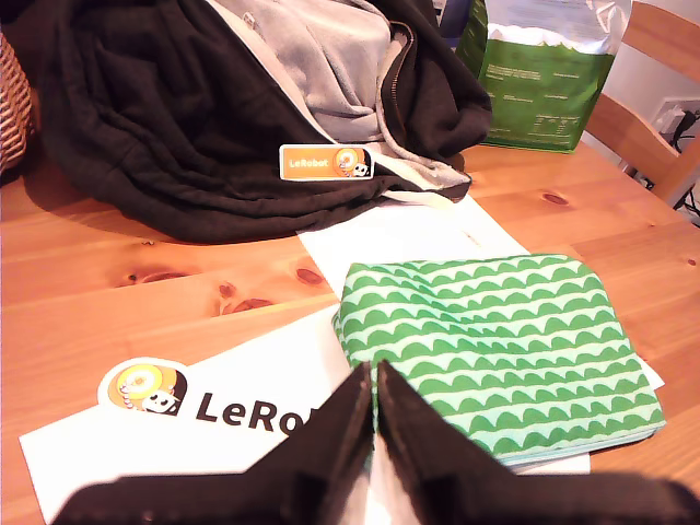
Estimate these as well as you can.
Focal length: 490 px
Q: Say which is nearer to the lens: the point at (228, 293) or the point at (106, 464). Reply in plain English.
A: The closer one is the point at (106, 464).
Q: The zip bag at (492, 340) — depth, in metres? A rough figure will do. Reply in plain English.
A: It's 0.34 metres away.
Q: Which is at less depth: the point at (311, 84) or the point at (467, 398)? Reply in plain English.
A: The point at (467, 398) is in front.
Q: Determine the distance from the point at (106, 464) to the point at (90, 391). (in metres) A rough figure will do. Reply in plain English.
A: 0.05 metres
Q: Report the depth value at the point at (137, 248). (in metres) A rough figure will do. Reply in plain English.
A: About 0.39 metres from the camera.
